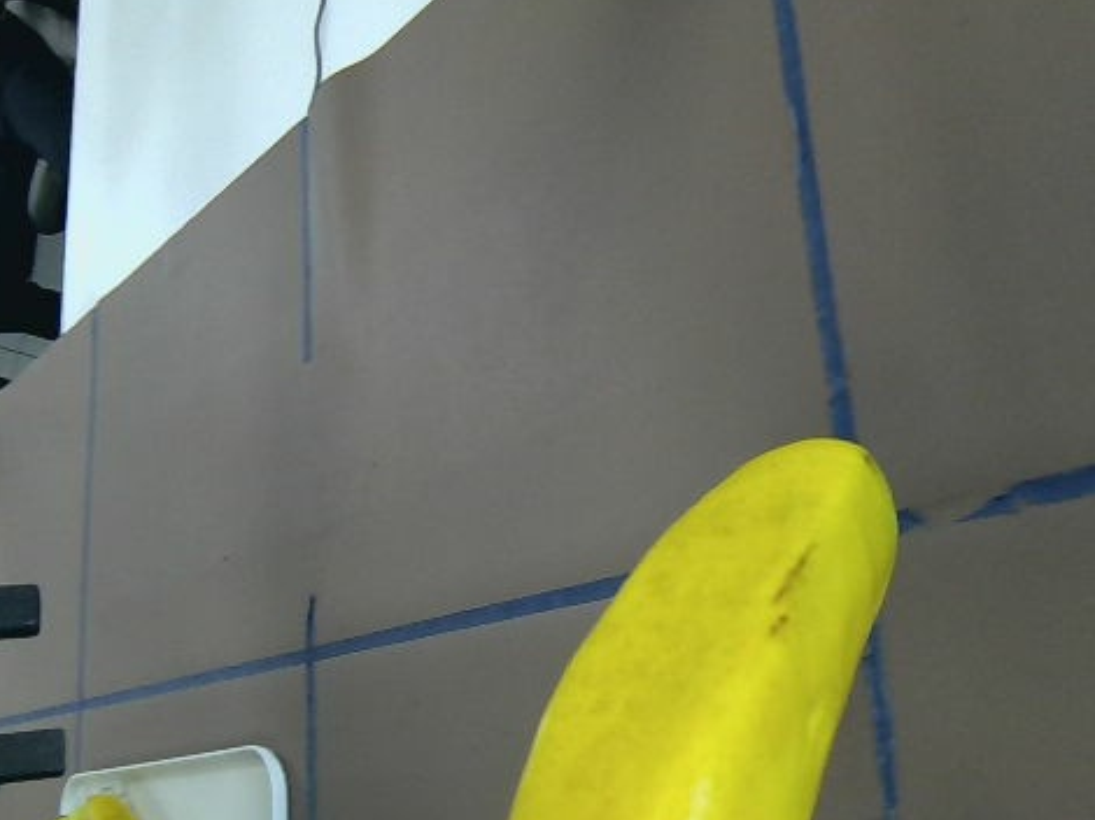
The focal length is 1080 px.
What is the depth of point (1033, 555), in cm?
37.0
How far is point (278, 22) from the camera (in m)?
1.069
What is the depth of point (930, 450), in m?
0.402
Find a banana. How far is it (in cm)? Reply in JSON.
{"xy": [667, 795], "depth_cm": 13.1}
